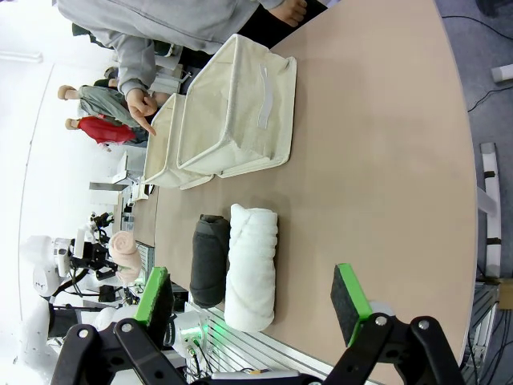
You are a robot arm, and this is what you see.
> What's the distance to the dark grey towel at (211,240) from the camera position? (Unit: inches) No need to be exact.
24 in
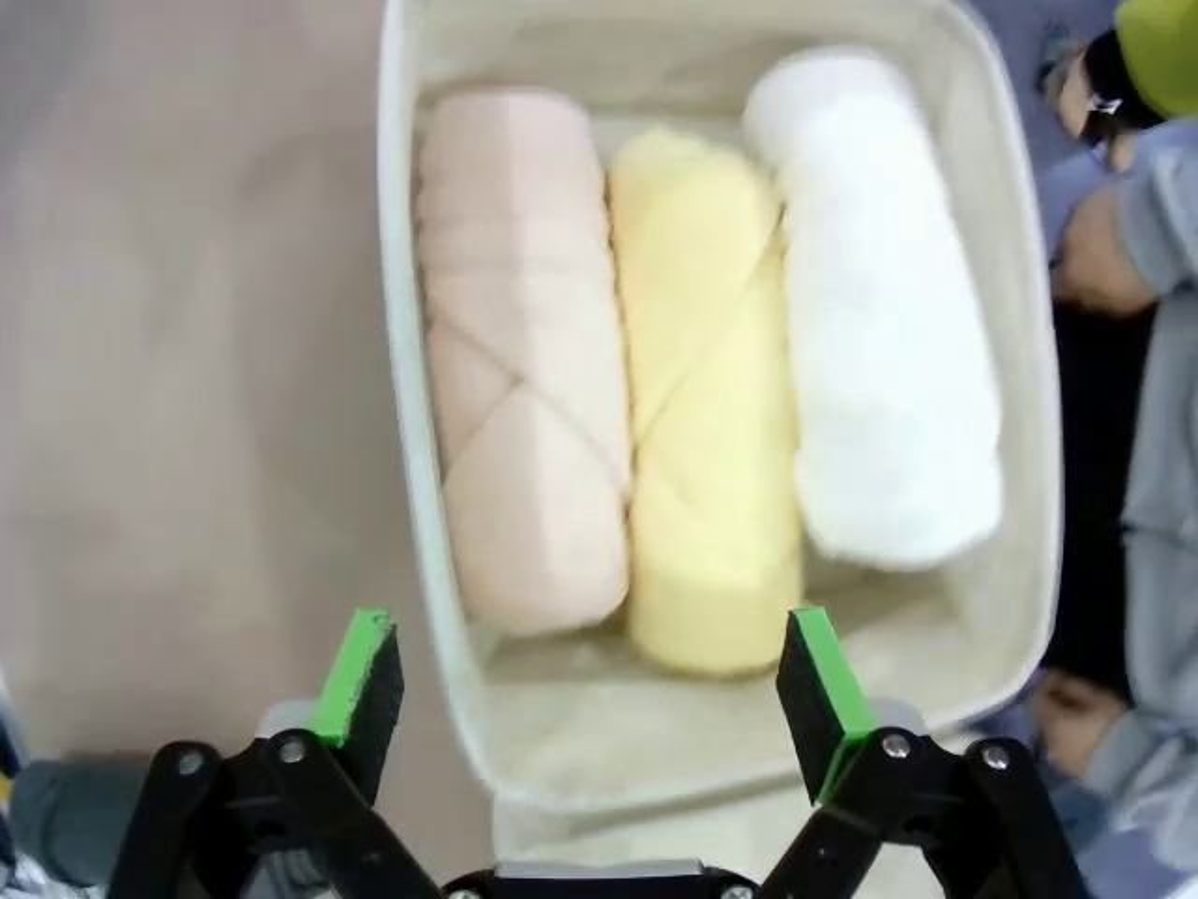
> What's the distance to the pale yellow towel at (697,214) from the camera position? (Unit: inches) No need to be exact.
10 in
